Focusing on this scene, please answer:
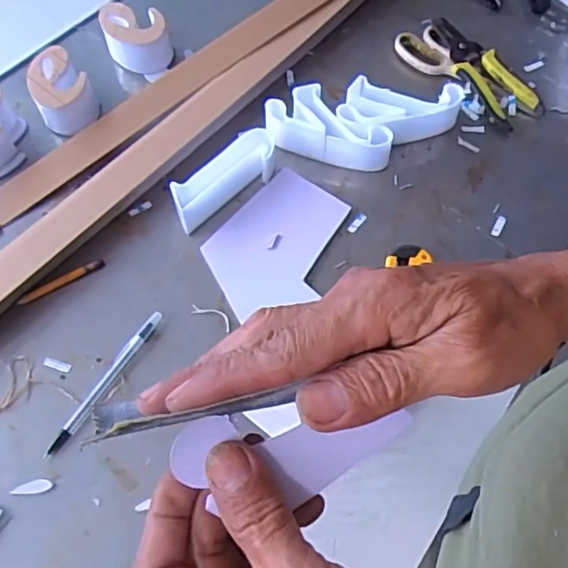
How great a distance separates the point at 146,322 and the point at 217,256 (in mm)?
96

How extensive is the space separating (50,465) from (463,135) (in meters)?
0.54

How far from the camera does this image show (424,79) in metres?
0.70

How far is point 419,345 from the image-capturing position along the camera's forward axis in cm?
21.4

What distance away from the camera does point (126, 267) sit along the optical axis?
0.57 meters

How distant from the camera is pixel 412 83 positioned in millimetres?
715

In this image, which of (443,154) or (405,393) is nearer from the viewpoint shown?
(405,393)

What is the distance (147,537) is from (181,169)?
470 millimetres

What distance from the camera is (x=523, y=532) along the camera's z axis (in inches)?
11.63

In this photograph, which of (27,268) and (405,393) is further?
(27,268)

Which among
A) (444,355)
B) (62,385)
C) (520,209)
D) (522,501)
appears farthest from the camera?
(520,209)

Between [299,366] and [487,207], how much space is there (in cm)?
45.6

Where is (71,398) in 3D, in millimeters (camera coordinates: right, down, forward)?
(-186, 101, 509)

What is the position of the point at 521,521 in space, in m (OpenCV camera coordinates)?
(0.122, 0.122, 0.299)

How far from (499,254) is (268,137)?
0.882 ft

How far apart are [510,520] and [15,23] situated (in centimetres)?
81.9

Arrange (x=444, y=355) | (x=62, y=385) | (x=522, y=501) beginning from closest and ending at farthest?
1. (x=444, y=355)
2. (x=522, y=501)
3. (x=62, y=385)

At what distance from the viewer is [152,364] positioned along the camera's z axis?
0.53 metres

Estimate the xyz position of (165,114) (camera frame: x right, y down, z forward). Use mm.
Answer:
(-132, -189, 650)

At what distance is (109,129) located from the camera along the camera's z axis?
2.094 feet

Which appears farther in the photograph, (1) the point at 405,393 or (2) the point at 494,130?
(2) the point at 494,130

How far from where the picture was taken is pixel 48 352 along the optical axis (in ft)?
1.75

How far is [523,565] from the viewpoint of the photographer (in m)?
0.29
